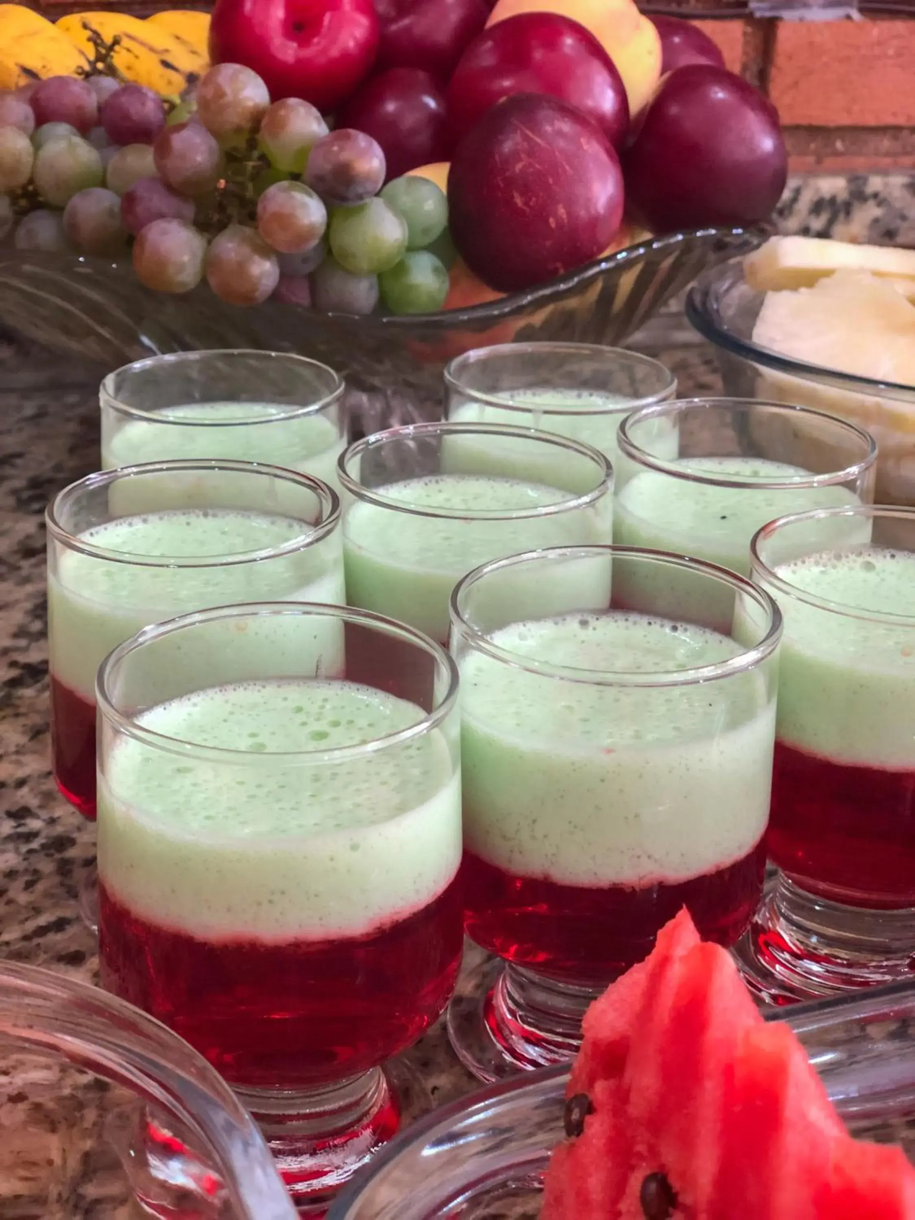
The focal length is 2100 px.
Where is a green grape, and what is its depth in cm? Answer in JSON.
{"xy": [367, 237], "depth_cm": 60.0}
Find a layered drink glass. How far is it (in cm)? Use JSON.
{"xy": [283, 861], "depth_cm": 40.2}
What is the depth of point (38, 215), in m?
0.644
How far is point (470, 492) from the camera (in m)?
0.519
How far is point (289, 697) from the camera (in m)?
0.440
